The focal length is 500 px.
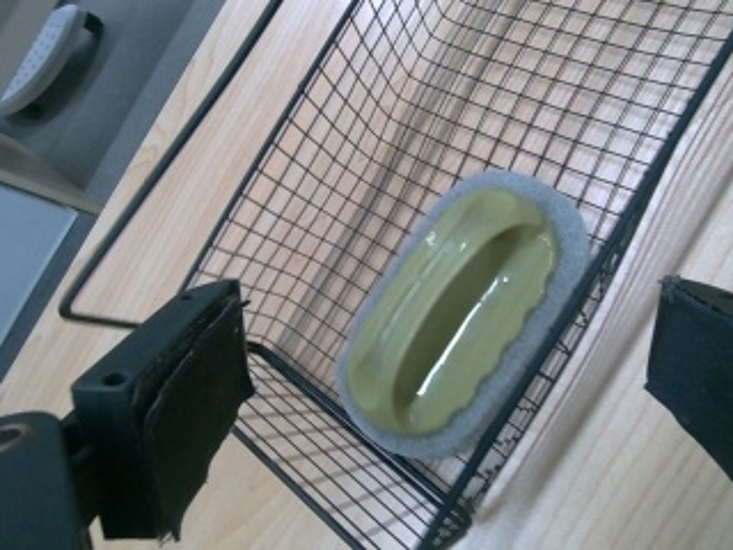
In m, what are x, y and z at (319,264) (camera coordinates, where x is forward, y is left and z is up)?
(0.285, 0.026, 0.006)

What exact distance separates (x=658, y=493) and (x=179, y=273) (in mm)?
294

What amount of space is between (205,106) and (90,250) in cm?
26.4

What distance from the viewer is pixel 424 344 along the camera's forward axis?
0.20 metres

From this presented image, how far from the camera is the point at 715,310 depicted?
7.7 cm

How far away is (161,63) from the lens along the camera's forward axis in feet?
4.52

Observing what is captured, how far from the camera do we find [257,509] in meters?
0.27

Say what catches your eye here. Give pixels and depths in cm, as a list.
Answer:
- green scrubber (463, 310): 19.8 cm

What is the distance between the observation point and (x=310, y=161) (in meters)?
0.31

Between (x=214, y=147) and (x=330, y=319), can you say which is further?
(x=214, y=147)

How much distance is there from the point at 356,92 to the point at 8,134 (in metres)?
1.77

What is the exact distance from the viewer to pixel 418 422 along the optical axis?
0.20m

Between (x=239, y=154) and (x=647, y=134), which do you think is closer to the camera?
(x=647, y=134)

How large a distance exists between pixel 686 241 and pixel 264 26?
18.9cm

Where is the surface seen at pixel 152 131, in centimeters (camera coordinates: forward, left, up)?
(38.2, 16.1, 10.8)

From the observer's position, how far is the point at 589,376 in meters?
0.21

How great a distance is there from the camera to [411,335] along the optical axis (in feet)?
0.63

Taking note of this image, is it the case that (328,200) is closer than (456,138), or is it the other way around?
(456,138)
